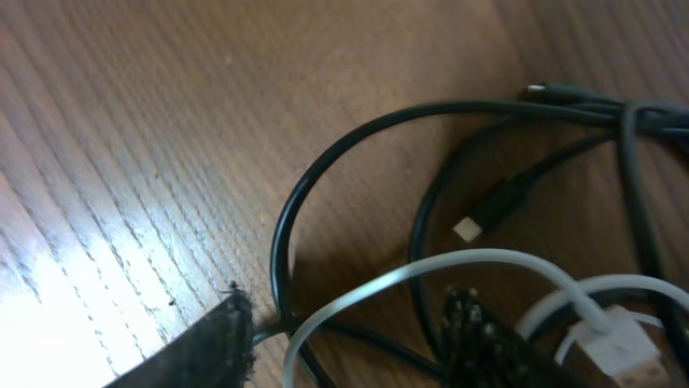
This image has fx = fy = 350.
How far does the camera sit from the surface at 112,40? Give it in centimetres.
Roughly 12.0 cm from the viewpoint.

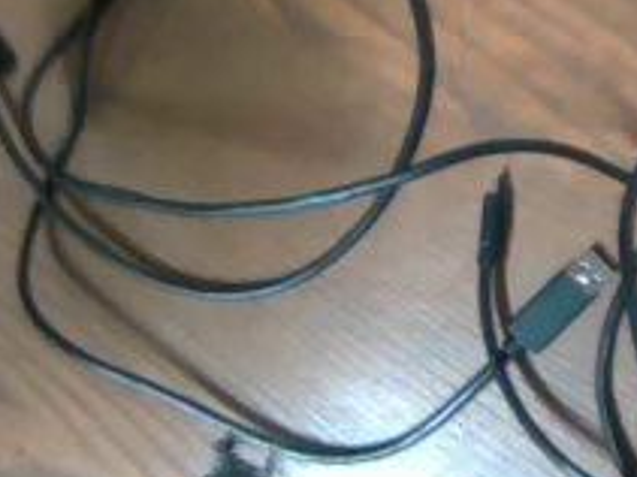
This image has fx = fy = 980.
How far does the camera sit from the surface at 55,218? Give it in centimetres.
Roughly 41.0 cm from the viewpoint.

